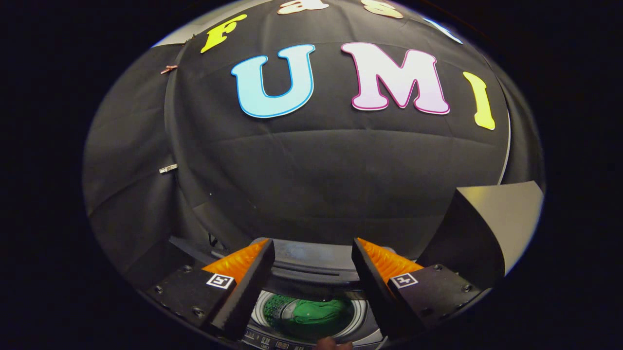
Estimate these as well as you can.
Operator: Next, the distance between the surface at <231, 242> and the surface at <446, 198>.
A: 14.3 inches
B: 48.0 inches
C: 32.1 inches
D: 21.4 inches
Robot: B
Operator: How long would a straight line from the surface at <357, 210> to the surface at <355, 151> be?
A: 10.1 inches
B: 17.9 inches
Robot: A
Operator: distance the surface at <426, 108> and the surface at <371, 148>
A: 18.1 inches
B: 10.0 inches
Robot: B
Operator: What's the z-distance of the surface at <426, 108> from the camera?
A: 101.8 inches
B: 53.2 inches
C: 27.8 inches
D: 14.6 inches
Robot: D
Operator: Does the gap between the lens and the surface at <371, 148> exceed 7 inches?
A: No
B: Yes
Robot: B
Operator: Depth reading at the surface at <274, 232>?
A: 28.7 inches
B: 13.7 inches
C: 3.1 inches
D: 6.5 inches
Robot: A
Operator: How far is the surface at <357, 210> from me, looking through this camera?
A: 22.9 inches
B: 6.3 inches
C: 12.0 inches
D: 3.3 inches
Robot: A
